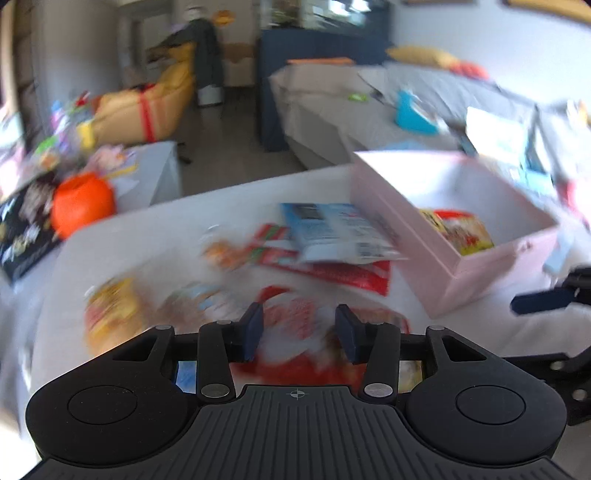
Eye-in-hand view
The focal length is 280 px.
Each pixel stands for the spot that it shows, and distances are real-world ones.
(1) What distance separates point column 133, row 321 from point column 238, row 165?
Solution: Point column 133, row 321 and point column 238, row 165 sit about 66.5 inches from each other.
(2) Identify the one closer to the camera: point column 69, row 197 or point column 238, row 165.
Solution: In the comparison between point column 69, row 197 and point column 238, row 165, the closer to the camera is point column 69, row 197.
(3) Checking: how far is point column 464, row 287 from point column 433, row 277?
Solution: Between point column 464, row 287 and point column 433, row 277, the distance is 1.1 inches.
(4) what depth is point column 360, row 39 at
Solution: From the look of it, point column 360, row 39 is 56.7 inches from the camera.
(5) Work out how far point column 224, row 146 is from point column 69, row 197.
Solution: From point column 224, row 146 to point column 69, row 197 it is 70.3 inches.
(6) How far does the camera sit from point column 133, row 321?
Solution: In this image, the depth of point column 133, row 321 is roughly 6.1 inches.
